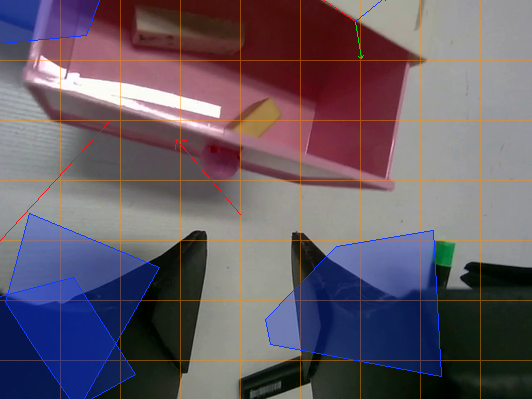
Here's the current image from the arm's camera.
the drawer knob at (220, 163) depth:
14.1 centimeters
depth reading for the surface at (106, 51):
15.8 centimeters
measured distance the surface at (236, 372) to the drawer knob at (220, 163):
23.8 centimeters
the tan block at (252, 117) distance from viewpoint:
17.6 centimeters
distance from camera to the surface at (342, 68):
19.9 centimeters
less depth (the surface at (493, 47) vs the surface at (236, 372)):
the surface at (236, 372)
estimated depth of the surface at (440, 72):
41.9 centimeters
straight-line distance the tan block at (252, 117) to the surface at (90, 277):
17.0 centimeters
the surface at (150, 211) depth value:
25.6 centimeters
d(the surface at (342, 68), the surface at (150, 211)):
17.3 centimeters
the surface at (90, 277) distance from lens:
23.8 centimeters
